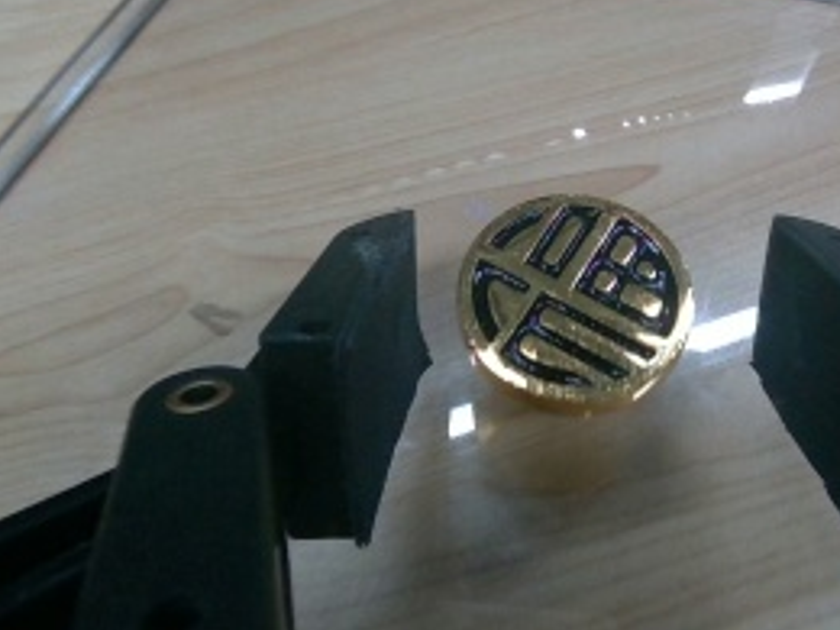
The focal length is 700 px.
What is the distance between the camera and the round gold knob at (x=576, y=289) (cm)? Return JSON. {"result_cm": 9.8}
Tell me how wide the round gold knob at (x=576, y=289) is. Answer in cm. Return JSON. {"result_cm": 3.2}
